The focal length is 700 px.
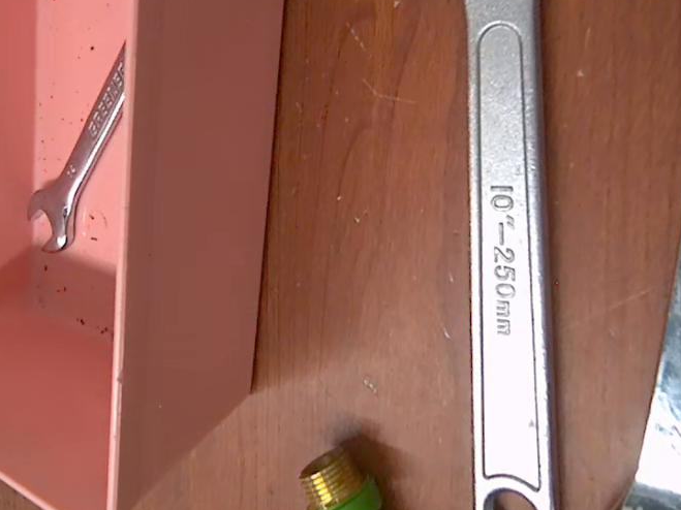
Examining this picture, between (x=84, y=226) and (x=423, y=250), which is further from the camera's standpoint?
(x=84, y=226)

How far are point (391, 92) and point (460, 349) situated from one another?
8.3 cm

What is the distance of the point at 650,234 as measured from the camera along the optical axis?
0.199 meters

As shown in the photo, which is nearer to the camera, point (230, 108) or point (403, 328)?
point (230, 108)

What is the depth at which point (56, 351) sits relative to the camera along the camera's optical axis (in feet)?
1.029

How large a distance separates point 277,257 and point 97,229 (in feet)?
0.312

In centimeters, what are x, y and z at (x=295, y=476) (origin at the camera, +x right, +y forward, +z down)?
(-1.9, 28.3, 8.0)

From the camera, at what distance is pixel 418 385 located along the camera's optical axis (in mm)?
247

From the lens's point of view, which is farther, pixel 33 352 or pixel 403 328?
pixel 33 352

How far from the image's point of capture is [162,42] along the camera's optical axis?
0.180 metres

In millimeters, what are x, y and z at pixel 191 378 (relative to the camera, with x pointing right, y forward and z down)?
(-51, 235, 38)

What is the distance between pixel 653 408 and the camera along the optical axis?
0.200 metres

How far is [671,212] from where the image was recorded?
0.195m

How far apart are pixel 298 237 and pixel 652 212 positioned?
120 mm

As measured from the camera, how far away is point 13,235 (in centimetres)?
31.7

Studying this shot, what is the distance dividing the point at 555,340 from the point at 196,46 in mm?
135

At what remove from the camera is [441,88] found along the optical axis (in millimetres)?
221
